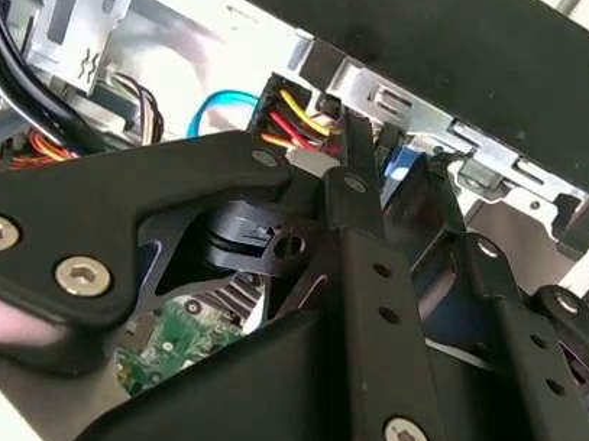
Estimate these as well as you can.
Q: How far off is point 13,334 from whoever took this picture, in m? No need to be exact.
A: 0.07 meters
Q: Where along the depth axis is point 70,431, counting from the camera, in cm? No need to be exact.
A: 7 centimeters
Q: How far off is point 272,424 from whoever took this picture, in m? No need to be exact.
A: 0.07 meters
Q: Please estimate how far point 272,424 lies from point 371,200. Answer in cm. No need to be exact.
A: 6 centimeters
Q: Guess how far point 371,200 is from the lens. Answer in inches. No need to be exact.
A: 5 inches
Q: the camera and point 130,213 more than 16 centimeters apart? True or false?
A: false
